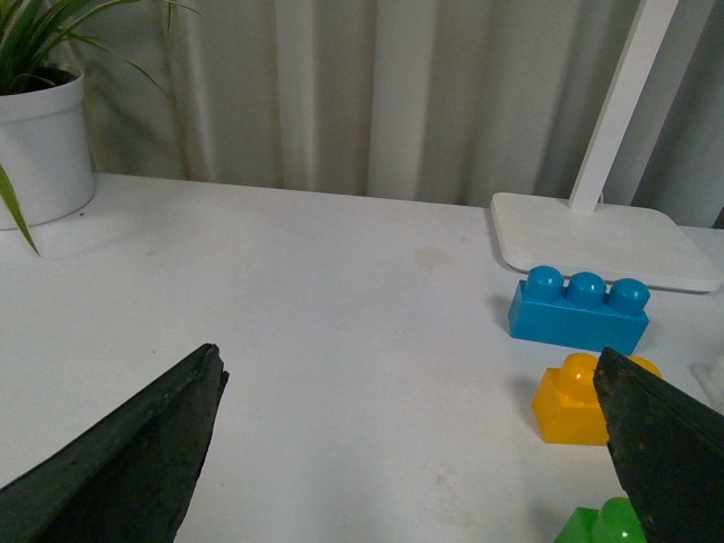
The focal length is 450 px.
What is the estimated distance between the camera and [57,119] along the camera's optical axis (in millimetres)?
460

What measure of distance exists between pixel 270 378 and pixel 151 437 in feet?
0.888

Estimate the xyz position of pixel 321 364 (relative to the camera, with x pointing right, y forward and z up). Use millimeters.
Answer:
(-31, 349, -67)

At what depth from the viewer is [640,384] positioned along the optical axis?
0.085m

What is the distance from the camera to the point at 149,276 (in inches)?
17.18

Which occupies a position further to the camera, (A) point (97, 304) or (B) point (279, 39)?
(B) point (279, 39)

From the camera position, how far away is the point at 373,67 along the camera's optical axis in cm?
59.1

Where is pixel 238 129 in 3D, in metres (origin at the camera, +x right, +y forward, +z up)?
(-0.180, 0.655, 0.216)

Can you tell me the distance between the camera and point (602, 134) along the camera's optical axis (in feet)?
1.696

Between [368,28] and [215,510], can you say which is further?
[368,28]

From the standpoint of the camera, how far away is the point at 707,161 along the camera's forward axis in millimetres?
604

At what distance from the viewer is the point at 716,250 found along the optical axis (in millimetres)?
546

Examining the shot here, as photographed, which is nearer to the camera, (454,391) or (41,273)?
(454,391)

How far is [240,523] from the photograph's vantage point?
24.4 cm

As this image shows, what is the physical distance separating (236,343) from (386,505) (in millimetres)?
176

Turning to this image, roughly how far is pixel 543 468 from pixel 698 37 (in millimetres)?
546

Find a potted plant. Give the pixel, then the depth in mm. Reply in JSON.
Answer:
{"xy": [44, 136], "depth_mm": 456}

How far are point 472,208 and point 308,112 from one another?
25.5 cm
